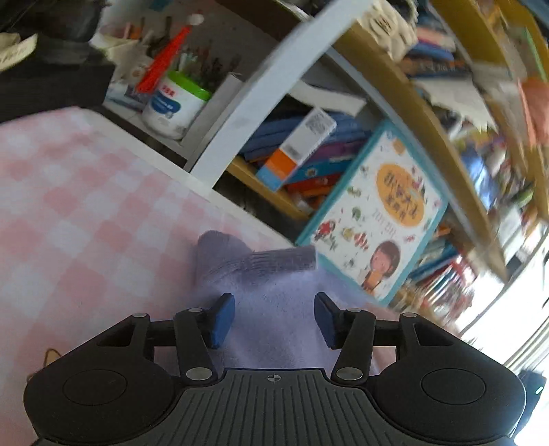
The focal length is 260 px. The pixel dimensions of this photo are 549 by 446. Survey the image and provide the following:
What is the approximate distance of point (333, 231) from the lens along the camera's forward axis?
1.347ft

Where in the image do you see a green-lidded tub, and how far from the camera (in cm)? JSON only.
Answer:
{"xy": [174, 103], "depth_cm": 33.9}

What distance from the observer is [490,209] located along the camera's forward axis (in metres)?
0.454

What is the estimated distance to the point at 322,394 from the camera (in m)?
0.052

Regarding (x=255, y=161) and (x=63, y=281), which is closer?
(x=63, y=281)

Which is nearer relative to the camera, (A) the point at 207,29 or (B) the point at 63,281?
(B) the point at 63,281

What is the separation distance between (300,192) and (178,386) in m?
0.423

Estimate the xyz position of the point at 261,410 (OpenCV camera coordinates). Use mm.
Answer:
(-3, 39, 47)

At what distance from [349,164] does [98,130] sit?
410mm

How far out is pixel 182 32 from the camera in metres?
0.261

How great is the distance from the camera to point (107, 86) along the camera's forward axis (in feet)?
0.928

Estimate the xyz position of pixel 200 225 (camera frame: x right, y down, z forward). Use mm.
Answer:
(-78, -12, 258)

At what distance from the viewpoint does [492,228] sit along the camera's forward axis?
474mm

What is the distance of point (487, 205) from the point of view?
451 millimetres

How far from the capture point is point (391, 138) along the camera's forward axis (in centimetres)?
41.1

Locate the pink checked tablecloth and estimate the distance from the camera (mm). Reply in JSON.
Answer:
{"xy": [68, 206], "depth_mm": 142}

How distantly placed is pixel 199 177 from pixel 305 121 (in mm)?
177

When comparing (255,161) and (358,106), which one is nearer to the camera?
(358,106)

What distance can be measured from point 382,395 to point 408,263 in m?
0.488
